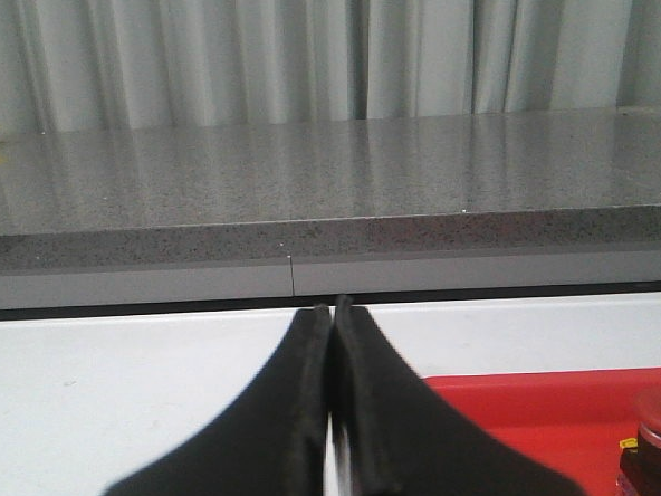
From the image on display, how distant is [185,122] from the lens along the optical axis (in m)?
1.15

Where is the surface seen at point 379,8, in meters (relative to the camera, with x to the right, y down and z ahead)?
(0.092, -0.453, 1.017)

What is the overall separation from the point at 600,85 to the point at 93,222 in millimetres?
998

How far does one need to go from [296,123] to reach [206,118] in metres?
0.19

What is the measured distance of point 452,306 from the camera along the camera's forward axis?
0.56 m

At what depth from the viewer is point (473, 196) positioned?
589 mm

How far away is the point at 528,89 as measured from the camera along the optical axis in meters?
1.10

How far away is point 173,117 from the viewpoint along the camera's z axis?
115.6 cm

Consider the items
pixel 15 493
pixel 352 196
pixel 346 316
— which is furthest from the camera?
pixel 352 196

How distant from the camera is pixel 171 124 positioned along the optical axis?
1158 mm

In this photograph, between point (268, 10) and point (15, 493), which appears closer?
point (15, 493)

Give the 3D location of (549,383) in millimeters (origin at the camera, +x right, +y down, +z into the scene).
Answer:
(154, 95, 394)

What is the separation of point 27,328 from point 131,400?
0.629ft

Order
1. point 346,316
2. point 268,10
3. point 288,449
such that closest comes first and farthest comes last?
point 288,449
point 346,316
point 268,10

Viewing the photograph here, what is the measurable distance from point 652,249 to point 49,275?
0.61 meters

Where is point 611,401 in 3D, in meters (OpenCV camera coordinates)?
(0.196, 0.106, 0.392)

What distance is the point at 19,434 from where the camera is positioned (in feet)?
1.38

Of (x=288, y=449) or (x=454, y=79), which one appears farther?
(x=454, y=79)

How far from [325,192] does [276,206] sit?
0.07 metres

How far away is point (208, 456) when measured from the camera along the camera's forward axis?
67 mm

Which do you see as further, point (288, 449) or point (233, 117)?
point (233, 117)

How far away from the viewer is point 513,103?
109.5 cm

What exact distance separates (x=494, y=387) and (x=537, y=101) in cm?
89.0
